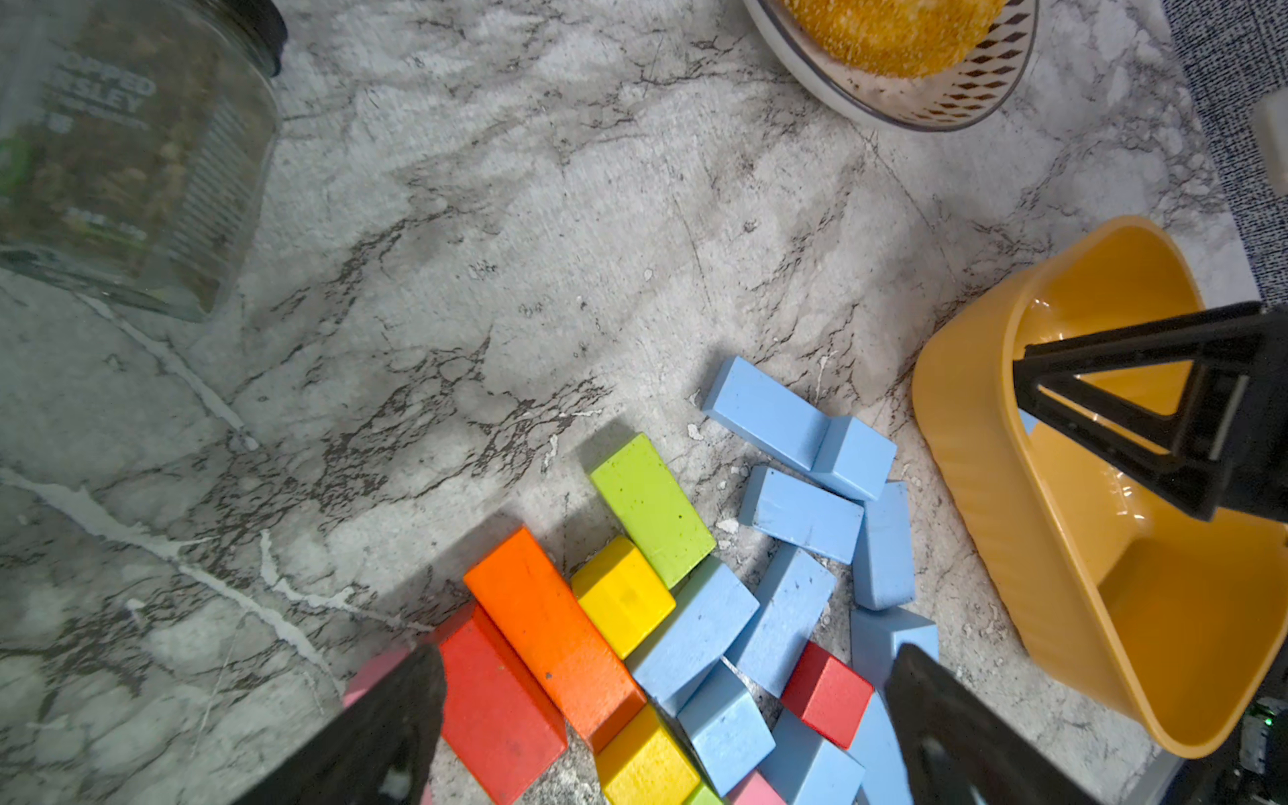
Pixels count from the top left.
Would a right-to-left scan of this photo reach the yellow cube at (624, 596) before the spice jar at (141, 121)?
Answer: Yes
Someone directly in front of the camera, looking back at it, wants to face the spice jar at (141, 121). Should they turn right or left?
Answer: Right
To set a sponge in the same half of the image as the part of the yellow tray at (1147, 596), should the robot put it in the right or left half?
Answer: Right
